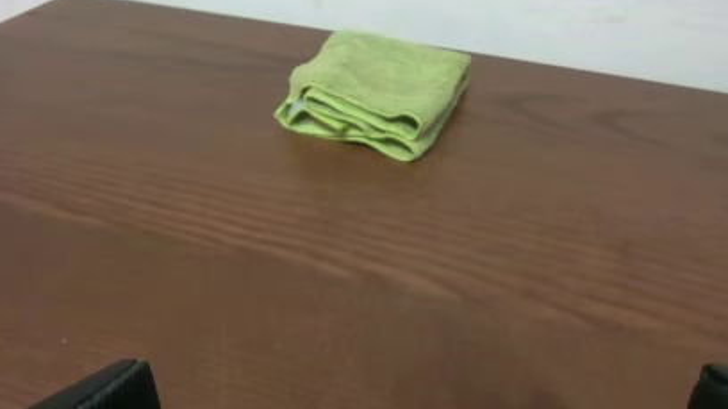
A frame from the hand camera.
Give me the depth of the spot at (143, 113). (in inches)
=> 19.2
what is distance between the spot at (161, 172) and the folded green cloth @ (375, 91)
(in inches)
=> 6.6
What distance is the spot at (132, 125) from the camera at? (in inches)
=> 18.5
